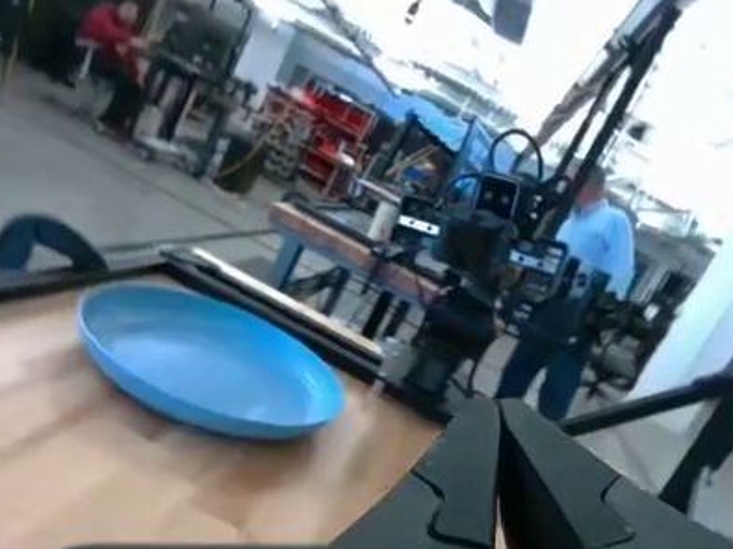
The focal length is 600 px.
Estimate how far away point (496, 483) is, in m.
0.07
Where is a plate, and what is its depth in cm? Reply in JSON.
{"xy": [193, 355], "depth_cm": 59.7}
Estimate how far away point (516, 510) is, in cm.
8.6
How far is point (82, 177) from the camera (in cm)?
413.8
